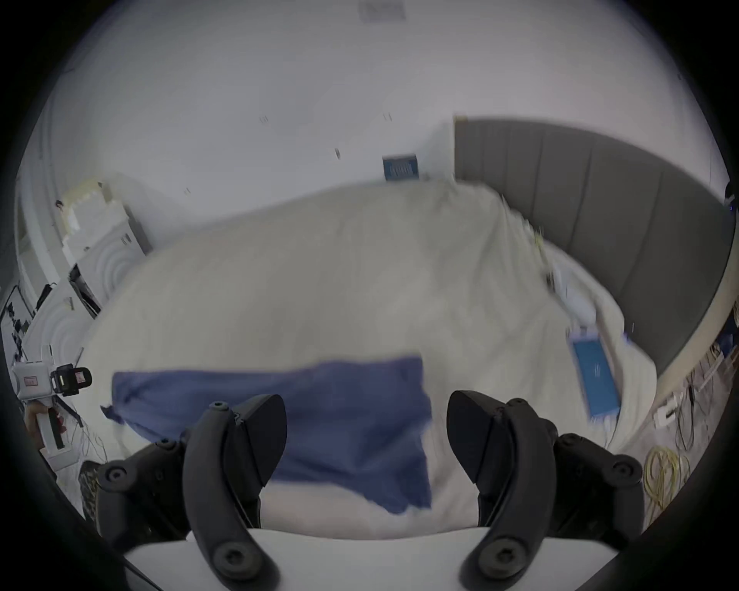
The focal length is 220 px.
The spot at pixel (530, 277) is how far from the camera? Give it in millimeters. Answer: Close to 347 mm.
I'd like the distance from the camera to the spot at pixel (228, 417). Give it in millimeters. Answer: I'd estimate 62 mm.
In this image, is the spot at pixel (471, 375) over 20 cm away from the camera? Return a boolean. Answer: True
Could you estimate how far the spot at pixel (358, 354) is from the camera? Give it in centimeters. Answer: The depth is 31 cm.
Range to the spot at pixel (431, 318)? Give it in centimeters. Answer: Maybe 33 cm.
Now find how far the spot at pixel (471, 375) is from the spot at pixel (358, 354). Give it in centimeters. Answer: My estimate is 16 cm.
